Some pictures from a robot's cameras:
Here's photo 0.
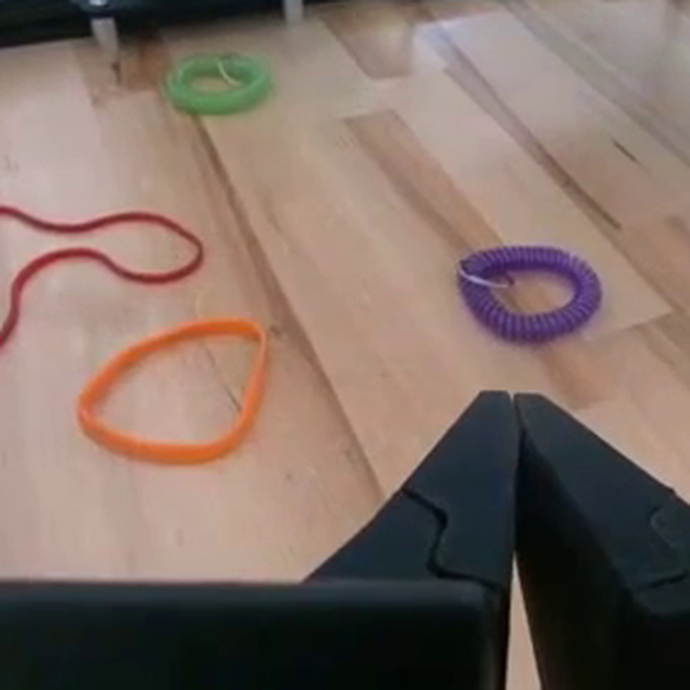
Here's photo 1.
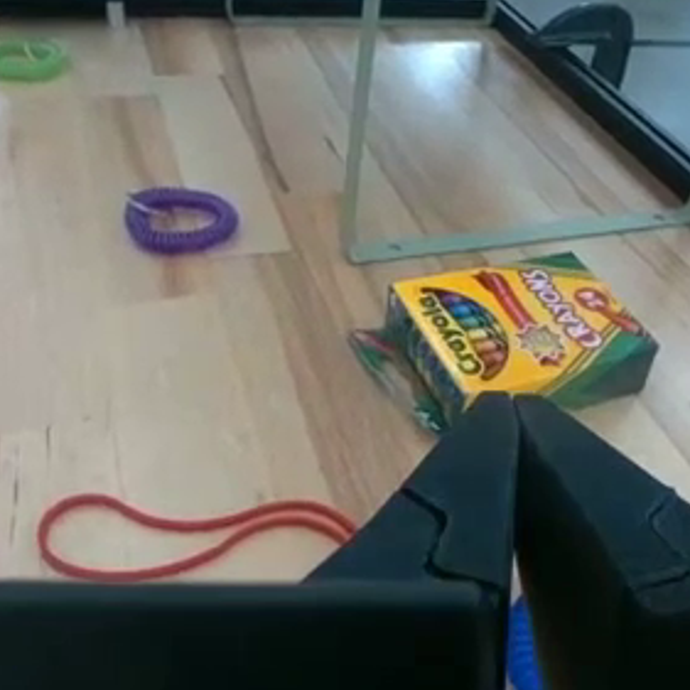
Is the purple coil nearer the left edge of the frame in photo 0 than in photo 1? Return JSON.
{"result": "no"}

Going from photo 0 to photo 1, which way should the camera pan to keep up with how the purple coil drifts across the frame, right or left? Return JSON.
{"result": "left"}

